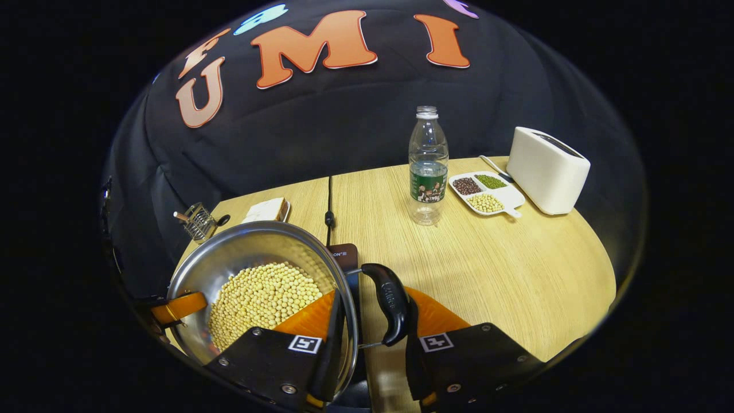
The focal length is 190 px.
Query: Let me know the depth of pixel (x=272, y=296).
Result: 6.9 inches
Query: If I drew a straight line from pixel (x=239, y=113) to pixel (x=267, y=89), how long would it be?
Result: 4.8 inches
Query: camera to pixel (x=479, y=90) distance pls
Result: 15.9 inches
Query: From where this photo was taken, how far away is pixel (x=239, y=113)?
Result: 15.0 inches
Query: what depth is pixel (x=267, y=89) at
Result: 13.9 inches
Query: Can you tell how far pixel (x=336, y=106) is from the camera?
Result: 17.4 inches
